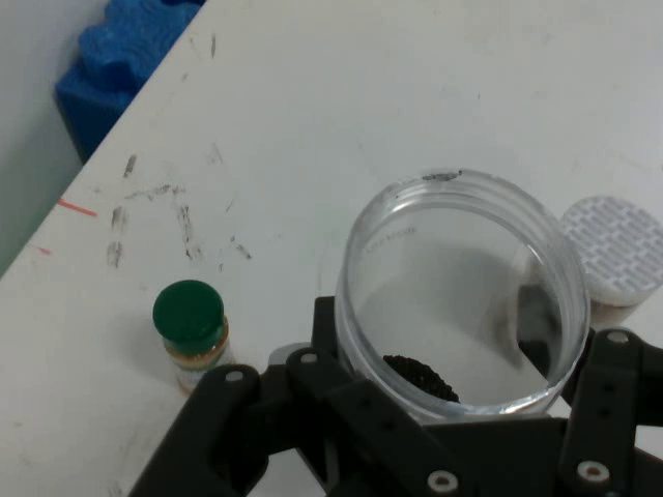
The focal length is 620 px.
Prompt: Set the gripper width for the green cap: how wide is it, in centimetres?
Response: 3.5 centimetres.

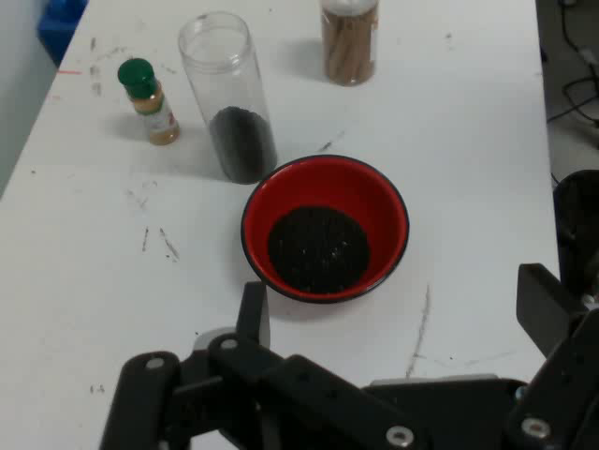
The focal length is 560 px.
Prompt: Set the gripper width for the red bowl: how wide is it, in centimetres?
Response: 15.1 centimetres.

